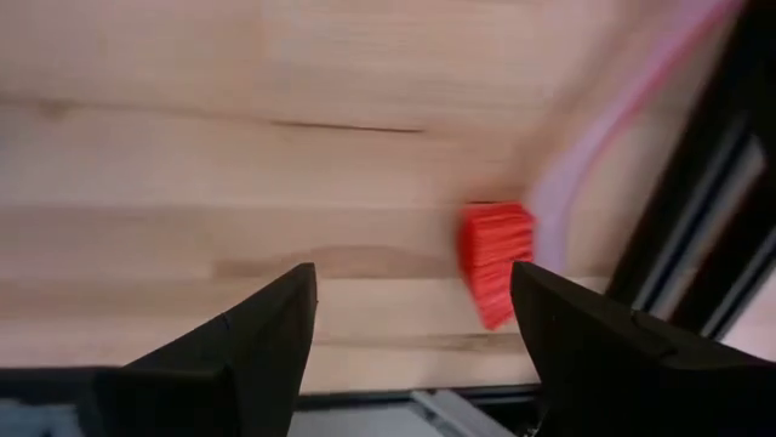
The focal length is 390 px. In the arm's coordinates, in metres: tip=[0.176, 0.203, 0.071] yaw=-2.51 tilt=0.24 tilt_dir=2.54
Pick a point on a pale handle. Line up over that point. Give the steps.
Pale handle: pixel (606, 121)
Where the gripper would land: (395, 161)
Gap right in the picture ≈ 0.093 m
Gap up in the picture ≈ 0.017 m
Picture right, in the arm's axes = (cos(yaw), sin(yaw)) = (cos(-2.51), sin(-2.51)) = (-0.807, -0.590)
Picture up, in the arm's axes = (-sin(yaw), cos(yaw)) = (0.590, -0.807)
Move = gap right × picture right + gap up × picture up = 0.093 × (-0.807, -0.590) + 0.017 × (0.590, -0.807) = (-0.065, -0.069) m
Target = tip + move = (0.176, 0.203) + (-0.065, -0.069) = (0.111, 0.134) m
Distance to move = √((-0.065)² + (-0.069)²) = 0.095 m
Lined up before moving (within 0.02 m)? 0.095 ≥ 0.02, so no
